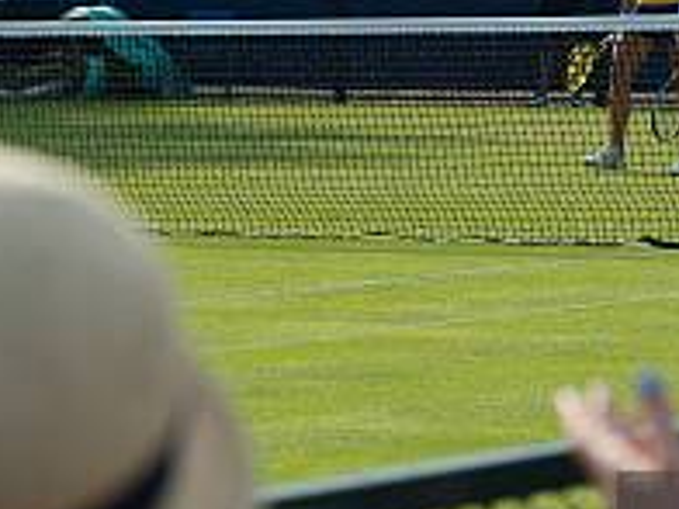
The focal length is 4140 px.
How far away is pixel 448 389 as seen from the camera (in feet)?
42.6

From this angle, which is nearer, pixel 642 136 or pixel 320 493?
pixel 320 493

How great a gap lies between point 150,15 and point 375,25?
56.0 feet

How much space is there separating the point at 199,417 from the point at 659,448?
0.79m

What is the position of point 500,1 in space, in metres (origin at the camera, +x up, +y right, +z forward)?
(2.15, 1.37, 35.27)

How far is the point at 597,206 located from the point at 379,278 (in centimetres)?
402

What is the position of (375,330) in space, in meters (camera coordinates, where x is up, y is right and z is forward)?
(-0.27, 0.13, 14.77)

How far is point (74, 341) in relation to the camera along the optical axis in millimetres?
2550

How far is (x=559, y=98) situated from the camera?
31.1m

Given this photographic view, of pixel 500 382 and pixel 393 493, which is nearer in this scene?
pixel 393 493

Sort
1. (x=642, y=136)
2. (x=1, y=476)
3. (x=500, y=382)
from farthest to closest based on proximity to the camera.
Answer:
(x=642, y=136)
(x=500, y=382)
(x=1, y=476)

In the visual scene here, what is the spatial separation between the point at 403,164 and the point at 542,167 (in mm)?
1342

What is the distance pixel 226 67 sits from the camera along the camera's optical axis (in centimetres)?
3346

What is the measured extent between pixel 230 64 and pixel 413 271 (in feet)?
54.6

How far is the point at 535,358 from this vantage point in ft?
45.2

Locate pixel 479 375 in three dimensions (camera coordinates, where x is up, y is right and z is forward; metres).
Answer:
(-0.39, 0.45, 13.33)

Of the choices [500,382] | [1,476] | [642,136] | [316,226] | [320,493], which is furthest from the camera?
[642,136]

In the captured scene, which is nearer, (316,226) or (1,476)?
(1,476)

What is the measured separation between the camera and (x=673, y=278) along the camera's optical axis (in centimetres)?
1653

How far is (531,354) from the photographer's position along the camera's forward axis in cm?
1390

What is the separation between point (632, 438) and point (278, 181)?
19807 millimetres

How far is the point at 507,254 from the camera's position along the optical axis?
17.8 m

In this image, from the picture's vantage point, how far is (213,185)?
897 inches
